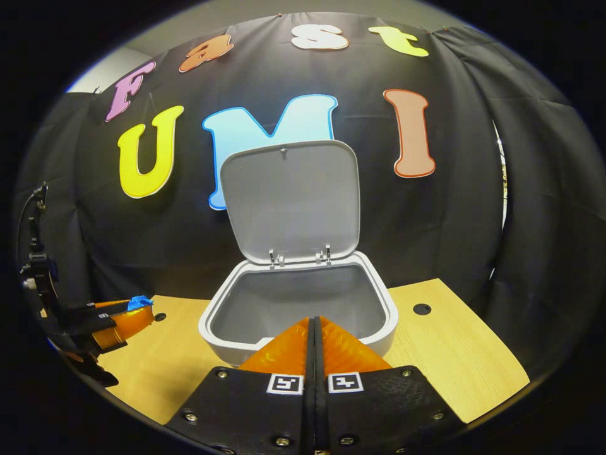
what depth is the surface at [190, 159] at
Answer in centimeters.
43.7 centimeters

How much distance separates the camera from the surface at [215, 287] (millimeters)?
571 millimeters

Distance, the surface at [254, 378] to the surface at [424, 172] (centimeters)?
56.7 centimeters

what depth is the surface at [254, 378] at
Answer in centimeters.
5.7 centimeters

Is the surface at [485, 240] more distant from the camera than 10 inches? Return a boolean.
true

